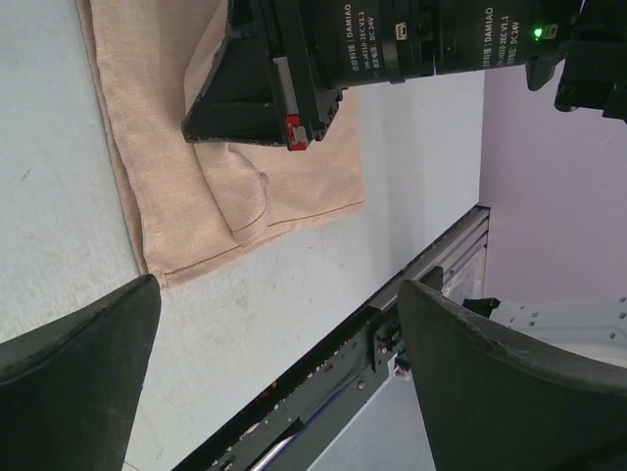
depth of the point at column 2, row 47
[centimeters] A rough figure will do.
It's about 20 cm away.
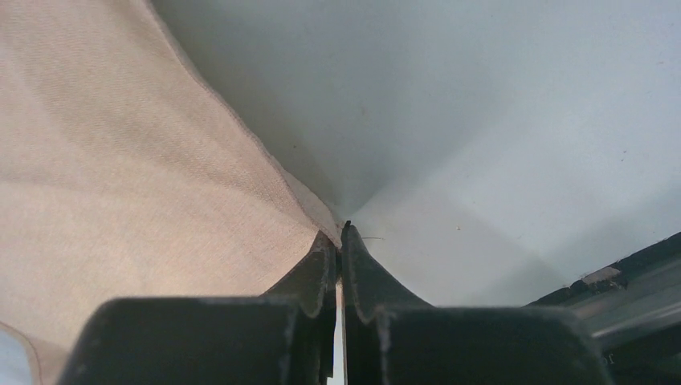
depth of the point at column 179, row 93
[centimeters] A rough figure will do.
It's about 15 cm away.
